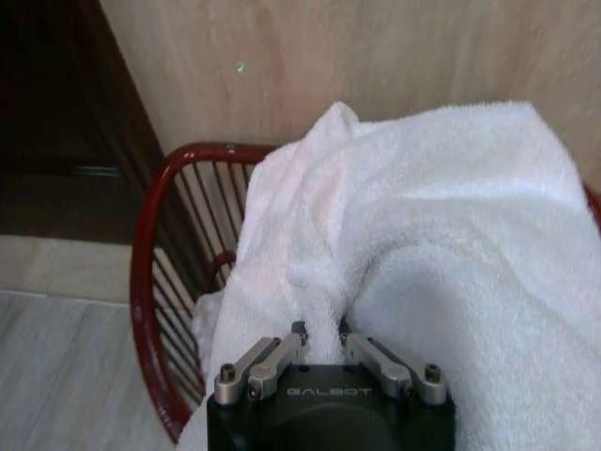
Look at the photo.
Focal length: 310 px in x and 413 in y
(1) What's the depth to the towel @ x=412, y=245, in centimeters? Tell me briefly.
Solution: From the lens, the towel @ x=412, y=245 is about 17 centimetres away.
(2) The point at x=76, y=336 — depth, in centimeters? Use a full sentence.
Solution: Along the camera's viewing axis, the point at x=76, y=336 is 54 centimetres out.
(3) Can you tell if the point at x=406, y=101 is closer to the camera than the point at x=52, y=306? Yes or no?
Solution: Yes
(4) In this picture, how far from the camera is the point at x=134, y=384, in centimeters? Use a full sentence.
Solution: Measured from the camera, the point at x=134, y=384 is 50 centimetres away.
